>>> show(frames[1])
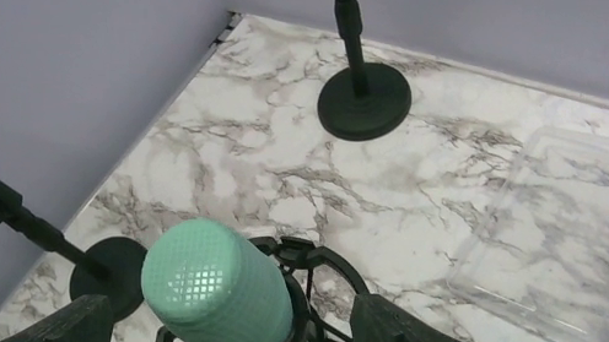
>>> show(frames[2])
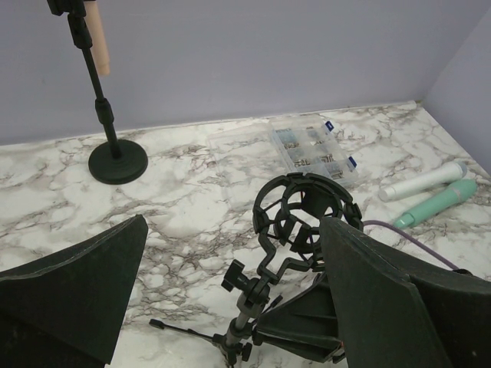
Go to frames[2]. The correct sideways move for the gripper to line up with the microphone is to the left.
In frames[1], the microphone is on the left.
